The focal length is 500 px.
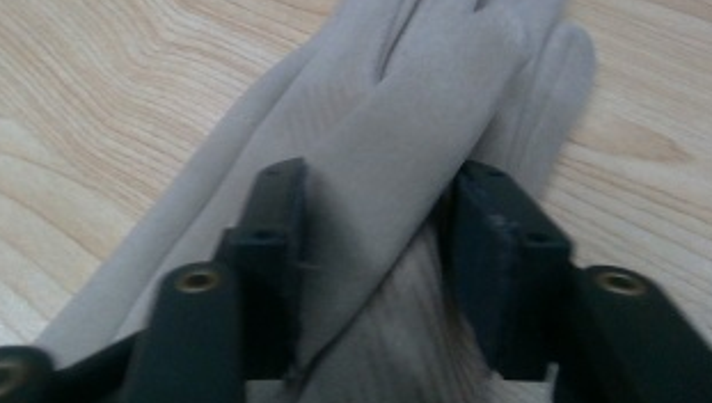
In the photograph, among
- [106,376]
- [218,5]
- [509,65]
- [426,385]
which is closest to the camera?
[106,376]

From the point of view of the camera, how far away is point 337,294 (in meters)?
0.088

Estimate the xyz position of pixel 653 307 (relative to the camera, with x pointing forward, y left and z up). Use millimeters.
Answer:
(65, -37, -13)

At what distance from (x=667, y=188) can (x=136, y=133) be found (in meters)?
0.136

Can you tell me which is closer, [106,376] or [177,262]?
[106,376]

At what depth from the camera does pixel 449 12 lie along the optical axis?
0.131 m

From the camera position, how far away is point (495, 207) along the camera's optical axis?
0.081 m

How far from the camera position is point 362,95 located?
116mm

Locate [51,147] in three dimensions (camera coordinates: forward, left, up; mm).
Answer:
(131, 83, 15)

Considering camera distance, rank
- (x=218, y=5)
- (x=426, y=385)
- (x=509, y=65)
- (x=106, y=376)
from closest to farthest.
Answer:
(x=106, y=376)
(x=426, y=385)
(x=509, y=65)
(x=218, y=5)

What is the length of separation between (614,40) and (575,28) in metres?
0.021

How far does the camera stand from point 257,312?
0.072 metres

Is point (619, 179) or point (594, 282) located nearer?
point (594, 282)

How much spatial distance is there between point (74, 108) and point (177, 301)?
10.2cm

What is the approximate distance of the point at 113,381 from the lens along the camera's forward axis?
60 millimetres

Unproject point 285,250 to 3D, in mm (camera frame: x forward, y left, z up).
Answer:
(70, 10, -7)

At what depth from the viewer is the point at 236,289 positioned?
6.7 cm

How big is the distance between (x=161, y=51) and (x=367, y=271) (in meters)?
0.103

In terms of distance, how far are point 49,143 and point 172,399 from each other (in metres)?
0.112

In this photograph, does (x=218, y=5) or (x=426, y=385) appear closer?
(x=426, y=385)

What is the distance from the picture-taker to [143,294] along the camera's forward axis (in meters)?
0.095

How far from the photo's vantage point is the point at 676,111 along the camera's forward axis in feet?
0.441
